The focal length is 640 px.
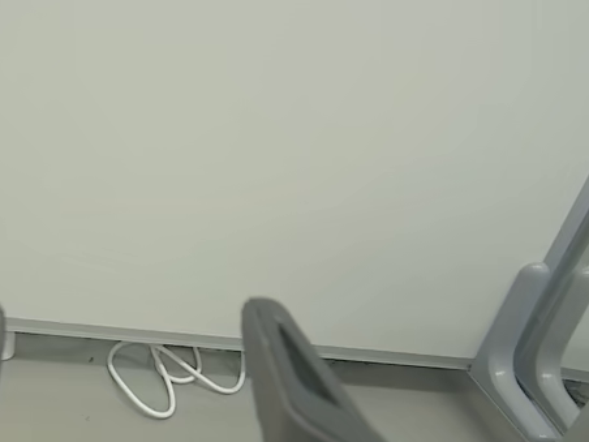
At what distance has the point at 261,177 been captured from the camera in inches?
29.94

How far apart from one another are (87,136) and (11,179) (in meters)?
0.102

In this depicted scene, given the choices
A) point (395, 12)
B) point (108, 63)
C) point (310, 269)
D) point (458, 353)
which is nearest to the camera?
point (108, 63)

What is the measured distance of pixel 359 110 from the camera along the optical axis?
757 millimetres

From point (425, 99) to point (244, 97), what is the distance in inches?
8.08

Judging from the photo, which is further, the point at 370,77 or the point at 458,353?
the point at 458,353

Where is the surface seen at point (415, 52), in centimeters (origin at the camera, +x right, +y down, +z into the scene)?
(12.4, -18.0, 74.6)

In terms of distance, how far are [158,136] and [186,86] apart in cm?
6.2

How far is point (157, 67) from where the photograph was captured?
0.670 meters

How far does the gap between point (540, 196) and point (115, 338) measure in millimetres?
561

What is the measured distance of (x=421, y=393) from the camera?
0.999m

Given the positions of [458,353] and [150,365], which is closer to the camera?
[150,365]

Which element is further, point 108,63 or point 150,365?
point 150,365

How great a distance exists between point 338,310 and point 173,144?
32.7cm

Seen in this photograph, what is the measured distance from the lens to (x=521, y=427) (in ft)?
2.906

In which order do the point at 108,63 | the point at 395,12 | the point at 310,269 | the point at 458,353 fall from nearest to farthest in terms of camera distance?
the point at 108,63, the point at 395,12, the point at 310,269, the point at 458,353

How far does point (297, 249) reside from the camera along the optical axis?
2.689 ft

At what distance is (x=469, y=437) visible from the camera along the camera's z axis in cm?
93.6

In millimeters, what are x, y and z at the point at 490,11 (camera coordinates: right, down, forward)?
(199, -219, 748)

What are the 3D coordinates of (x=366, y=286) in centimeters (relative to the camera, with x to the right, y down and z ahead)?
(9.1, 8.6, 87.2)

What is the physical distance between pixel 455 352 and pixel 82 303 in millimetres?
533

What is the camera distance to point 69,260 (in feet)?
2.423

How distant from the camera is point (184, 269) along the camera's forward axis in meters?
0.788
